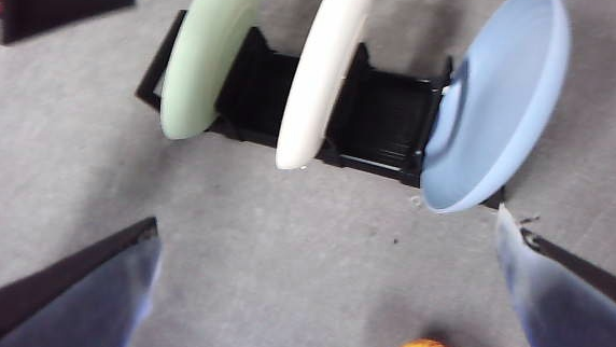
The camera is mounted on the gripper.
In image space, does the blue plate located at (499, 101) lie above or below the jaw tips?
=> Above.
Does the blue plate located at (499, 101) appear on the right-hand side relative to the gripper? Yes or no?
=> Yes.
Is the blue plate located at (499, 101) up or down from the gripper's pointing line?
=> Down.
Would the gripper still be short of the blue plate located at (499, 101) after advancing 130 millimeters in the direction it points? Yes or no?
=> Yes.
